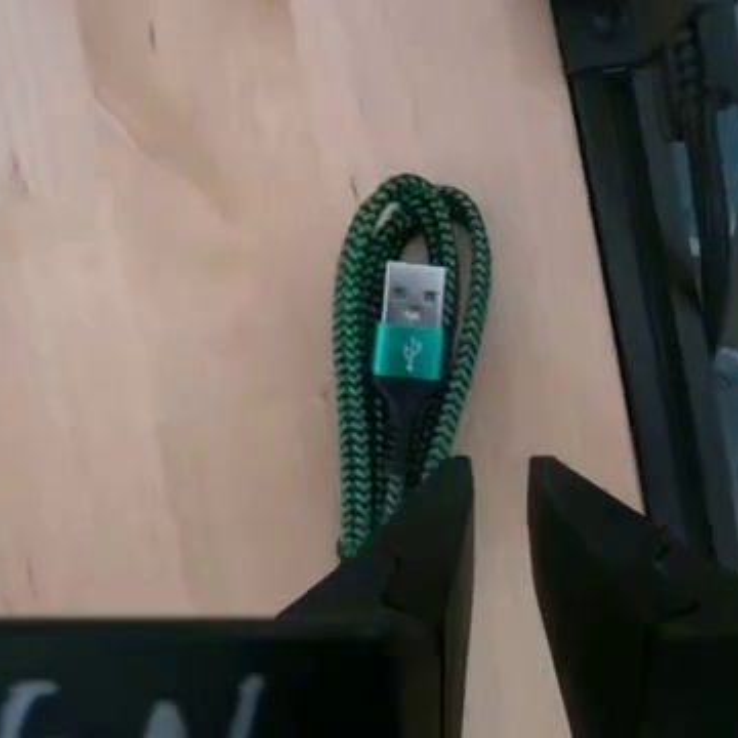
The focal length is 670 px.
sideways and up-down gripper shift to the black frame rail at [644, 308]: Right: 3.5 cm, then up: 1.8 cm
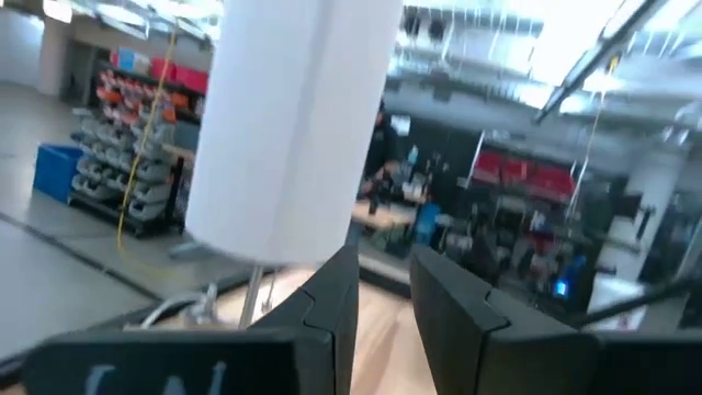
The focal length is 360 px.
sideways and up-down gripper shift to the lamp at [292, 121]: Left: 5.9 cm, then up: 1.9 cm
